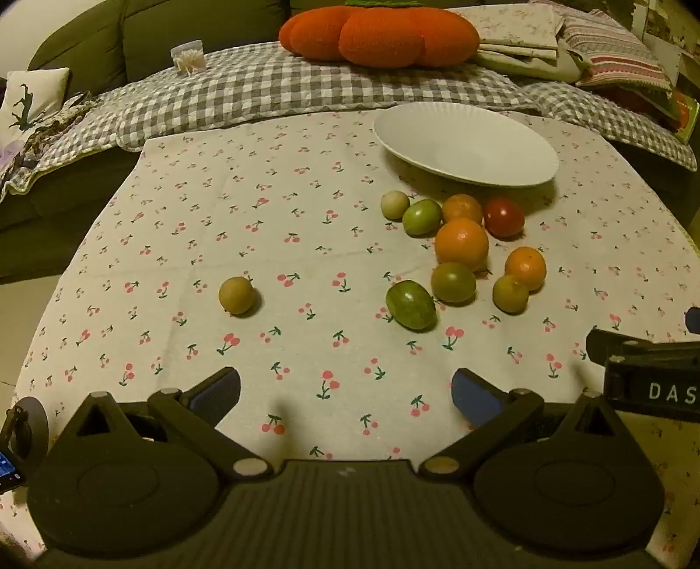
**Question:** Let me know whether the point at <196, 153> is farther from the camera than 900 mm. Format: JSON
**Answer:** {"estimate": false}

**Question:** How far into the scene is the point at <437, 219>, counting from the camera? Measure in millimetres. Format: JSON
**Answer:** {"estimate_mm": 255}

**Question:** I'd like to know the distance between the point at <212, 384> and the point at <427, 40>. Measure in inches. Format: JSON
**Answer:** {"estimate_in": 20.8}

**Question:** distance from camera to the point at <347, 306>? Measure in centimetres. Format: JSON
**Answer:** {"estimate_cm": 22.6}

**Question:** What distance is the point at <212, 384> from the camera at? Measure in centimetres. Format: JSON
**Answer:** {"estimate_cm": 11.4}

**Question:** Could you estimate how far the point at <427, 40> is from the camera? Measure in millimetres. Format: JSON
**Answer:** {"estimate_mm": 376}

